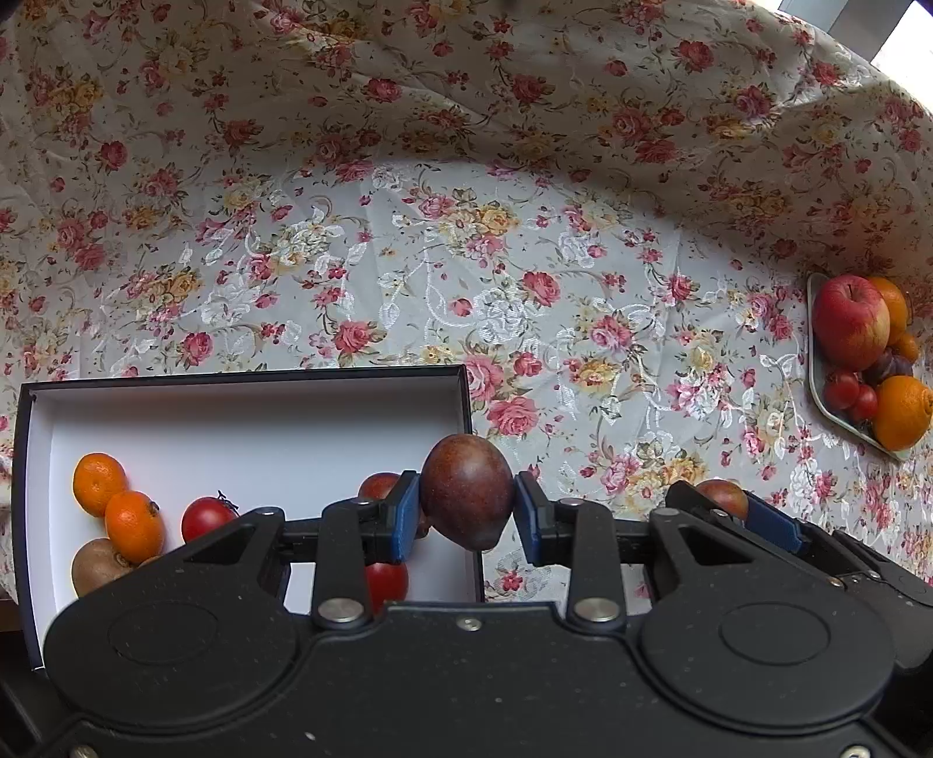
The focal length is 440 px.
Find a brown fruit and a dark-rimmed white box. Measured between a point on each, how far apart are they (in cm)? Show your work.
Brown fruit: at (467, 485), depth: about 13.0 cm
Dark-rimmed white box: at (293, 441), depth: about 22.9 cm
Gap in the image plane: about 9.9 cm
Depth gap = 22.9 - 13.0 = 9.9 cm
Total distance = sqrt(gap in the image plane^2 + depth gap^2) = sqrt(9.9^2 + 9.9^2) = 14.0 cm
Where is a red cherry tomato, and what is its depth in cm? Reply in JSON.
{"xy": [205, 514], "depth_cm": 18.7}
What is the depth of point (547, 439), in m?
0.246
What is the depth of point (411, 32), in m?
0.224
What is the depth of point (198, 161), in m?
0.260
